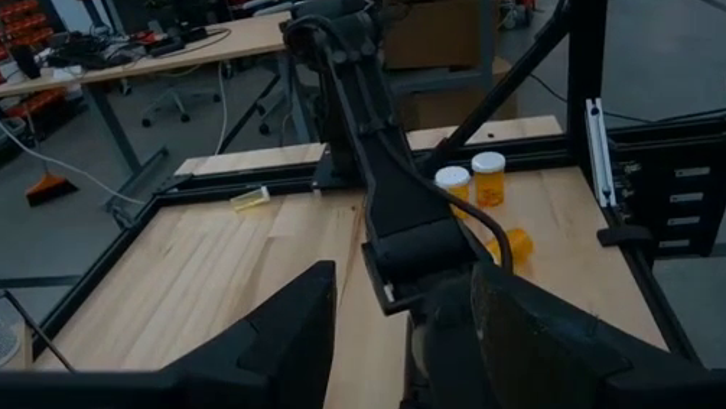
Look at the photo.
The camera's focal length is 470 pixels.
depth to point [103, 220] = 258.8 centimetres
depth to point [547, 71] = 318.3 centimetres
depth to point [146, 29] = 296.6 centimetres
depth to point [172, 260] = 71.8 centimetres
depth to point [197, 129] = 338.8 centimetres
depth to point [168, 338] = 57.8 centimetres
